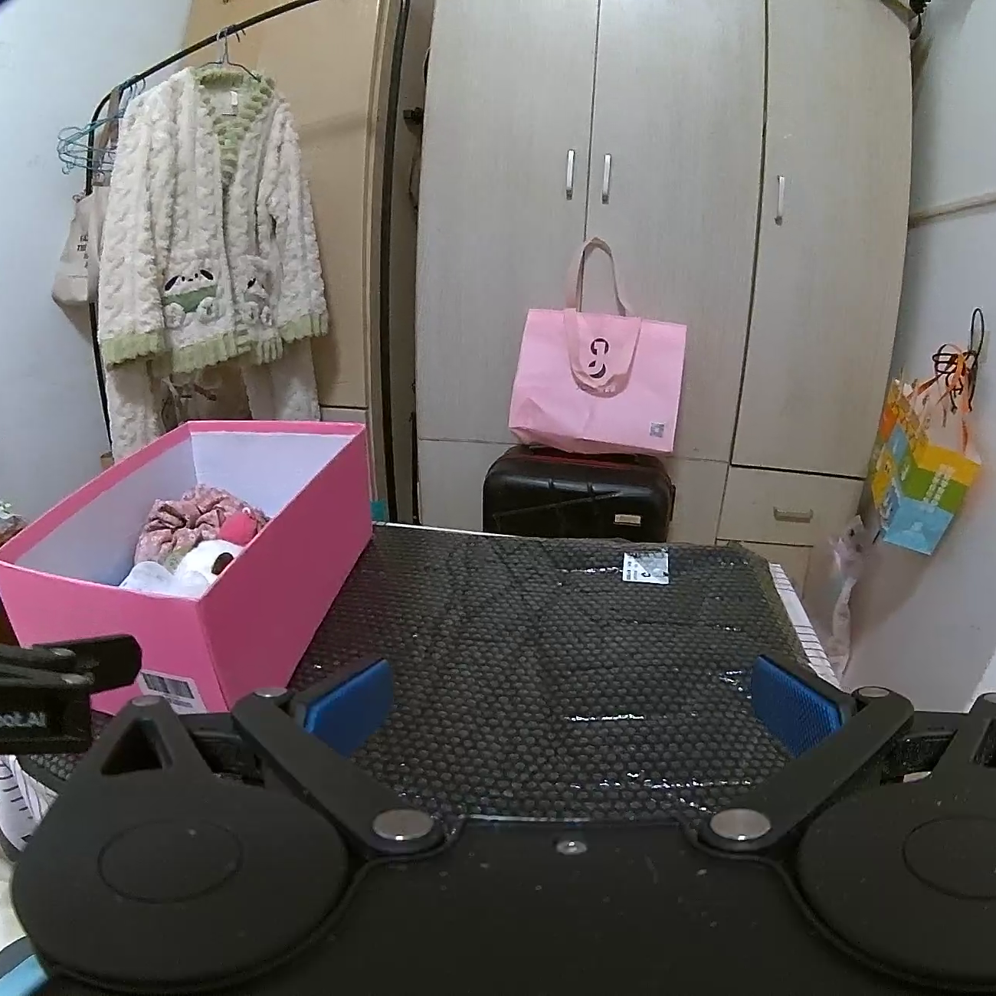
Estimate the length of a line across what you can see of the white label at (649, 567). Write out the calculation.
Actual size ≈ 4.2 cm
Opposite edges: (622, 567), (669, 567)
Size in the image = 669 − 622 = 47 px
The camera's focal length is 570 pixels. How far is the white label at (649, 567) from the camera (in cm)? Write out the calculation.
Depth = focal length × actual size / size in the image = 570 × 4.2 / 47 = 50.9 cm
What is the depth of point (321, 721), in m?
0.09
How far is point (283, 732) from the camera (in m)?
0.07
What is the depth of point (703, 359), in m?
1.13
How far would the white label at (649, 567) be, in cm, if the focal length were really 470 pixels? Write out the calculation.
Depth = focal length × actual size / size in the image = 470 × 4.2 / 47 = 42.0 cm
